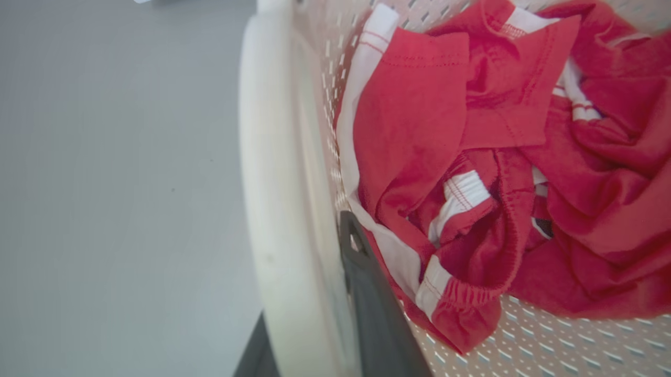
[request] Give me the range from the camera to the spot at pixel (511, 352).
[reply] 14.2cm
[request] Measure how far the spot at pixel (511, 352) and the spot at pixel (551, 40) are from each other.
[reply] 18.2cm
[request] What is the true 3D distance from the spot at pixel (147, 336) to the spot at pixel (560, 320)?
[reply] 28.6cm
